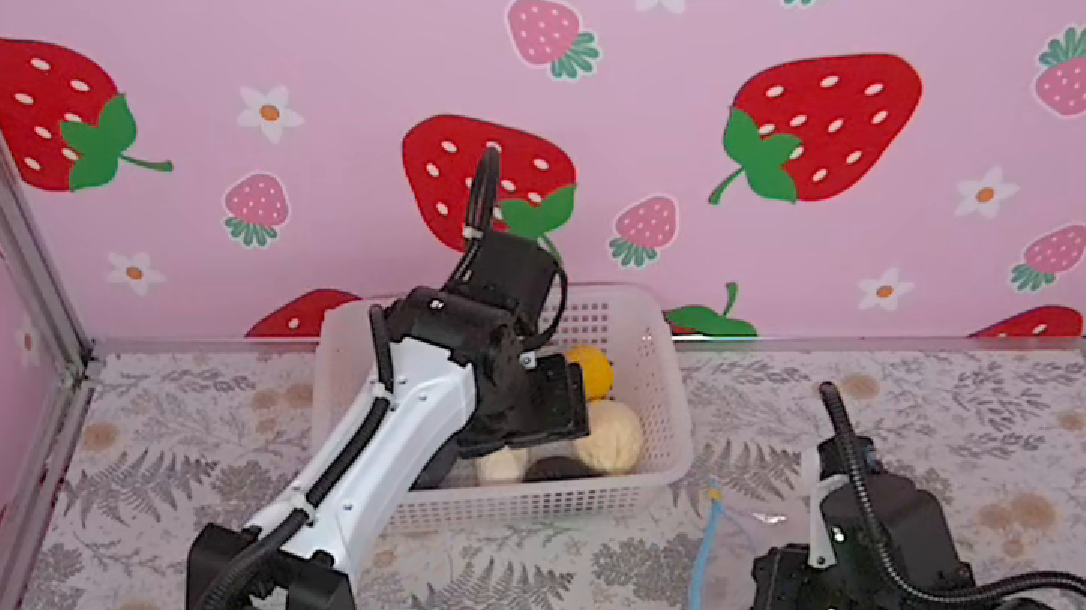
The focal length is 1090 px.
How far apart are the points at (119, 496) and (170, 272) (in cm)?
26.3
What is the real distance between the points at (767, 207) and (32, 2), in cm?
72.4
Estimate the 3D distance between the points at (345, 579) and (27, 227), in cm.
74.4
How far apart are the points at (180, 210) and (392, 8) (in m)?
0.328
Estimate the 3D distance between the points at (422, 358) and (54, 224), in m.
0.638
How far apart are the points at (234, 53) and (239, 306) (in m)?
0.303
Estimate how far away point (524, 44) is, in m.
1.006
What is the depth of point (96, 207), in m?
1.125
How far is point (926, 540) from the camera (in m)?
0.630
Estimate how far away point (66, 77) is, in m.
1.022
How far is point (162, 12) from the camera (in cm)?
96.7
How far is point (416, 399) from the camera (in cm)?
68.2
